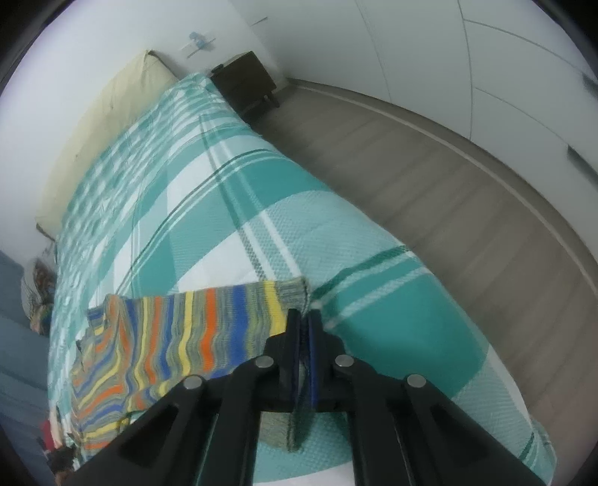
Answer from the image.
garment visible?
yes
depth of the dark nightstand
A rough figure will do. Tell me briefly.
It's 106 centimetres away.
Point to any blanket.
x=392, y=318
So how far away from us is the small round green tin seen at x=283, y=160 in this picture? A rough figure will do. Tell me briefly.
I don't see a small round green tin.
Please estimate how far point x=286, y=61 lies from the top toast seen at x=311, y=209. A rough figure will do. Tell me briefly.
The camera can't see the top toast from here.
